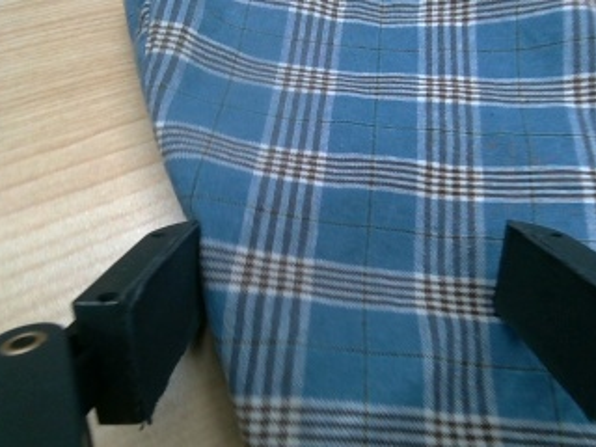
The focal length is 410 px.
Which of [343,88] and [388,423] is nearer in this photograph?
[388,423]

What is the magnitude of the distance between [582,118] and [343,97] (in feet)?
0.225

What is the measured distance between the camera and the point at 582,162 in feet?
0.335

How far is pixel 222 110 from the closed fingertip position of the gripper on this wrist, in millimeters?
52

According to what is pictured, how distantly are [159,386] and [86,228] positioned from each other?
0.063 meters

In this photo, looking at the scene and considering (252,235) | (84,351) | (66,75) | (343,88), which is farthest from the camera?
(66,75)

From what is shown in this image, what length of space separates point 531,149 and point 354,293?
6.2 centimetres

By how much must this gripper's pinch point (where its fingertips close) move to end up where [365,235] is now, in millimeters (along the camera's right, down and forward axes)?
(3, -5, -17)

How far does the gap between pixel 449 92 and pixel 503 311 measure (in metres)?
0.068

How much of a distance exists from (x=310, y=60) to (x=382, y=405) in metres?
0.101

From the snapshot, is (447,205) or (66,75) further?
(66,75)

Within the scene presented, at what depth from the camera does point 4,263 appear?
0.112 m

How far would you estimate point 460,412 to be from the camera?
7.9cm

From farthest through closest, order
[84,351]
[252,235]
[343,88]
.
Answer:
[343,88]
[252,235]
[84,351]

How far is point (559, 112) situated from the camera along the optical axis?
4.50 inches

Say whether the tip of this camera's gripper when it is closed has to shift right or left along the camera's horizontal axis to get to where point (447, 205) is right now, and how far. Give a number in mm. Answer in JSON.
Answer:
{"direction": "right", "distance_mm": 24}

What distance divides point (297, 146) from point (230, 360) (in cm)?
5.6

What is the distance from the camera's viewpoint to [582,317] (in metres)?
0.066

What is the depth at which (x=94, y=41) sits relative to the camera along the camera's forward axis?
0.149 meters

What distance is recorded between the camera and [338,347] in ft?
0.279

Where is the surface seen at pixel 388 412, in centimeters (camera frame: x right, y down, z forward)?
(1.8, 3.8, 7.9)

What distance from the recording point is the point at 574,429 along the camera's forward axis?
77 millimetres

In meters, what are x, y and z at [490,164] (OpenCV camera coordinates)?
(0.050, -0.015, 0.103)

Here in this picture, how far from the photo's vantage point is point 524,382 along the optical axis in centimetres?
8.1

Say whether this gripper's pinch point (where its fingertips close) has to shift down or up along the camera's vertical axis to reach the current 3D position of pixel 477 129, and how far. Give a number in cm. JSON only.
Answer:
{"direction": "up", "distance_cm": 3.4}

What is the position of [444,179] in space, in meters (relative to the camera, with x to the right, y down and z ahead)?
(0.037, -0.011, 0.102)

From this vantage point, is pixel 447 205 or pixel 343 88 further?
pixel 343 88
